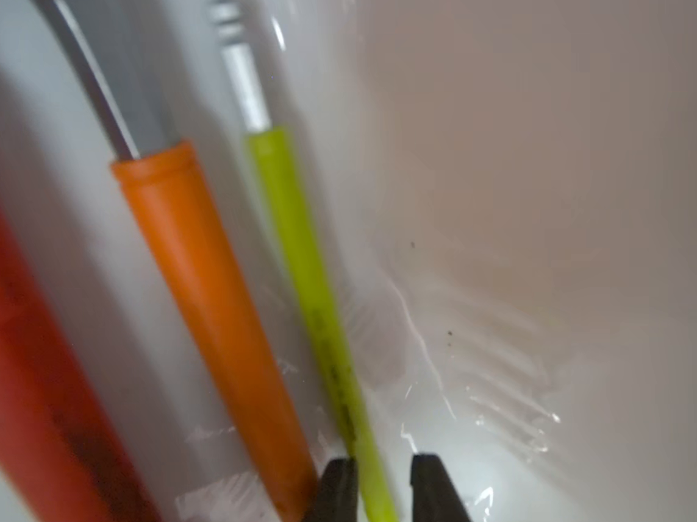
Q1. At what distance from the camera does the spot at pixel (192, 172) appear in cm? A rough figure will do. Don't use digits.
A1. Six centimetres.

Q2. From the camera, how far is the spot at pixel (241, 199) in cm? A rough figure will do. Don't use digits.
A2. Seven centimetres.

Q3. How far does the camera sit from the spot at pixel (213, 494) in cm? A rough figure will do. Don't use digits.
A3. Nine centimetres.

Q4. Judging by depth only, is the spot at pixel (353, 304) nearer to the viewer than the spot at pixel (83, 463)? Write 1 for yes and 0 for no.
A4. 0

